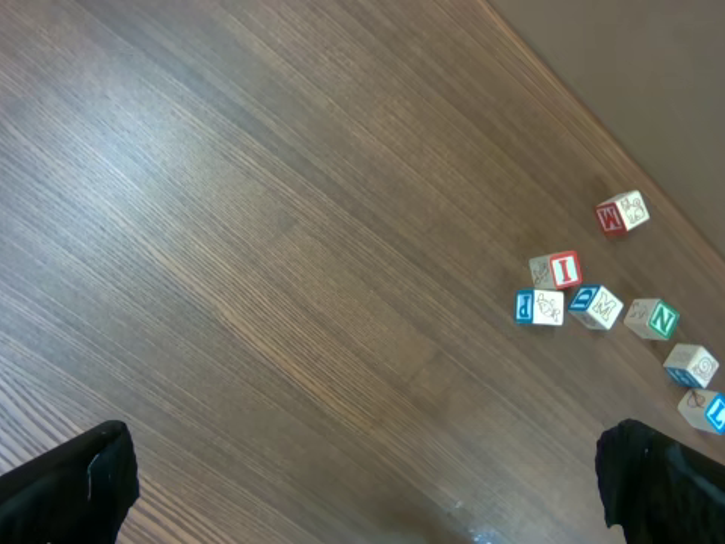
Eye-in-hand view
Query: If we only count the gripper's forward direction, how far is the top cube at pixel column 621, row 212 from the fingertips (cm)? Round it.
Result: Something like 37 cm.
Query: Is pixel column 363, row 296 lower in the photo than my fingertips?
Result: No.
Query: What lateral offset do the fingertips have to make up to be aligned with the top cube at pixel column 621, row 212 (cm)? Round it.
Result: Maybe 23 cm to the right.
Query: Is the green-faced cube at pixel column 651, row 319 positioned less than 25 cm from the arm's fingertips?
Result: No
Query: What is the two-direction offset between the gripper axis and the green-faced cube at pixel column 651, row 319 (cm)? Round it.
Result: Shift 26 cm to the right and 17 cm down.
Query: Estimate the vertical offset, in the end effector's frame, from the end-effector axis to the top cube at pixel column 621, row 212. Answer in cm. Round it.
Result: The up/down move of the end effector in its own frame that lines it up with the top cube at pixel column 621, row 212 is 8 cm down.
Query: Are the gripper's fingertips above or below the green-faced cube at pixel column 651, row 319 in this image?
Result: The gripper's fingertips appear below the green-faced cube at pixel column 651, row 319 in the image.
